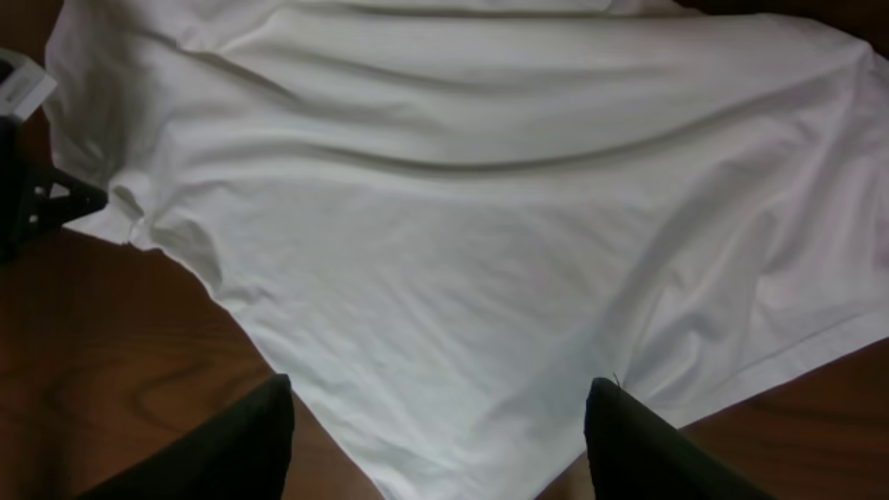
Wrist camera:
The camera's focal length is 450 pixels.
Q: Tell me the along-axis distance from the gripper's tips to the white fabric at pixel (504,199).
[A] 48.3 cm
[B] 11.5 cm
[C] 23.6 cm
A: C
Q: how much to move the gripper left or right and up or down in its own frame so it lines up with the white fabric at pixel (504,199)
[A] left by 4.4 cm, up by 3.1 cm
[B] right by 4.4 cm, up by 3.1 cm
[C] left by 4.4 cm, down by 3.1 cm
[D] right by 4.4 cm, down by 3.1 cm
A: D
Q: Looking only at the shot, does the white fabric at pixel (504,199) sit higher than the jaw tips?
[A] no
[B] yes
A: B
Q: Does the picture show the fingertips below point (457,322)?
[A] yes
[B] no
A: A
